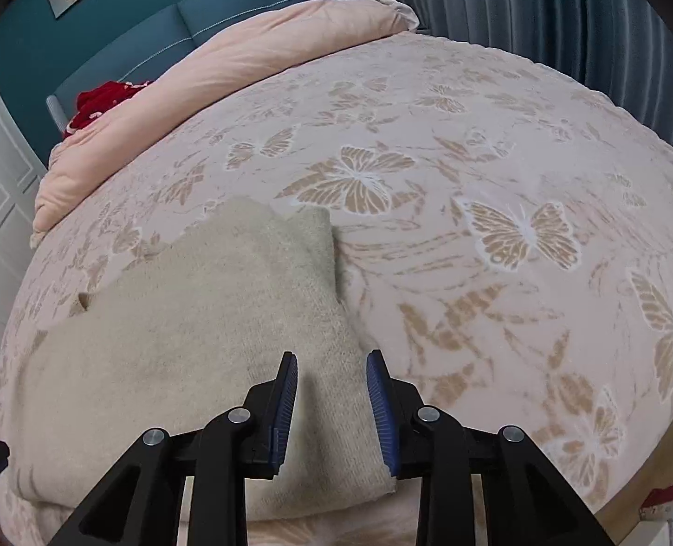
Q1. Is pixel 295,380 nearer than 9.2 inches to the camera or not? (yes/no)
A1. Yes

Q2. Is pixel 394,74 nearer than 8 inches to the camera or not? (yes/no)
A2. No

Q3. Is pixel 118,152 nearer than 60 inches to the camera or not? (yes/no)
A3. Yes

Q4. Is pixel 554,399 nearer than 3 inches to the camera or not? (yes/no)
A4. No

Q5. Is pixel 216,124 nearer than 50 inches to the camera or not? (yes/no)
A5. Yes

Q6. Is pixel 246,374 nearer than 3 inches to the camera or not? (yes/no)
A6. No

